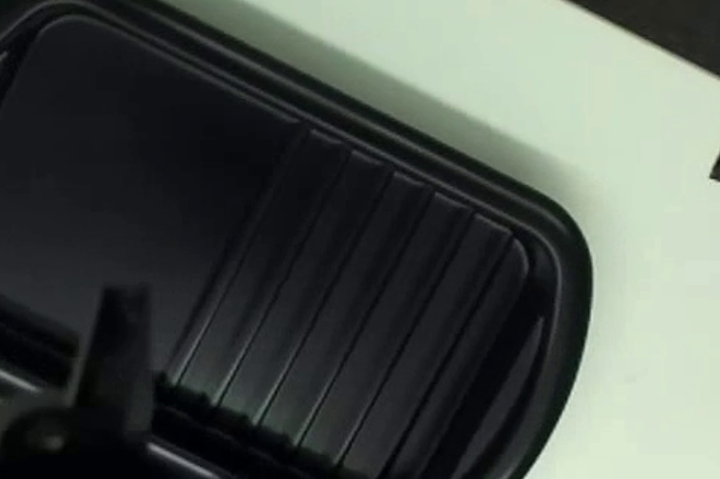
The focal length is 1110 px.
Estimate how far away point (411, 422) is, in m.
0.426
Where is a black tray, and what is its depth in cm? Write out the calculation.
Position in the image: (103, 131)
Edges: (162, 400), (321, 83)
Size in the image = sqrt((321 - 162)^2 + (400 - 83)^2) = 355 px
True size ≈ 13.5 cm
Distance from the camera = focal length * true size / size in the image = 1110 * 13.5 / 355 = 42.2 cm
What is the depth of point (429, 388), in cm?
42.5
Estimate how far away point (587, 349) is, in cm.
42.9
